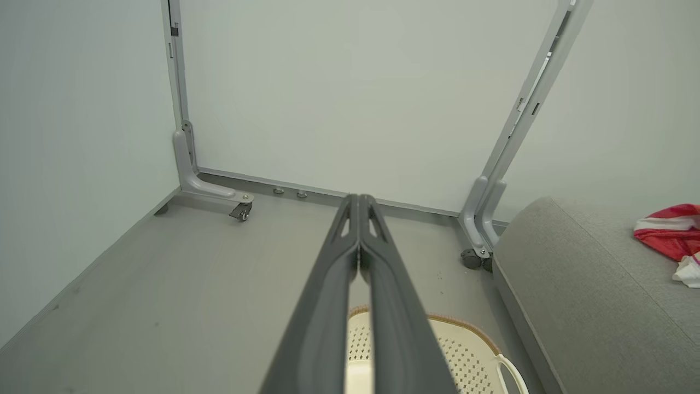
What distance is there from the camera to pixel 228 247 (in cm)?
72.9

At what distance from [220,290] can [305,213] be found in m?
0.37

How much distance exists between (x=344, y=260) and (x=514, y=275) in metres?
0.70

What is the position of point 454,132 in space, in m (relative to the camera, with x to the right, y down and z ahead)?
(0.314, -0.170, 0.813)

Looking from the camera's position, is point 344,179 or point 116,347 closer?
point 116,347

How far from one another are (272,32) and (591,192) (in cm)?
113.7

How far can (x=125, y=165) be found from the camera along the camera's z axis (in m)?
0.56

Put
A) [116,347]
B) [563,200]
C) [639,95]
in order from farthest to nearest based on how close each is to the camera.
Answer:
[639,95], [563,200], [116,347]

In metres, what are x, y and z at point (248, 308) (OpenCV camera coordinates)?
(-0.231, 0.270, 0.597)

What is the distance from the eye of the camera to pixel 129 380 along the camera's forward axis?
1.447 feet

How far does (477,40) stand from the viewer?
2.256 feet

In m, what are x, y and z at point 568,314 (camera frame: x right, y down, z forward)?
(0.395, 0.230, 0.470)

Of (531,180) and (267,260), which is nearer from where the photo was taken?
(267,260)

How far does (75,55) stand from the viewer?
400mm

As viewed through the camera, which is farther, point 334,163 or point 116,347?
point 334,163

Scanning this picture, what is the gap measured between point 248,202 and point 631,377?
86.8 cm

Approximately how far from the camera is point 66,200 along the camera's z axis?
17.18 inches

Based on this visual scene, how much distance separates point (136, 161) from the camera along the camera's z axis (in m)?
0.59

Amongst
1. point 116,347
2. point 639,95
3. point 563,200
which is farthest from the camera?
point 639,95

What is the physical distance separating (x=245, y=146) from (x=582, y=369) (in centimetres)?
94.0

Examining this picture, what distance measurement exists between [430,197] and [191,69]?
2.718ft

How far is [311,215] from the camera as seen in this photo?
35.92 inches

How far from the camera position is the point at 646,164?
2.774ft
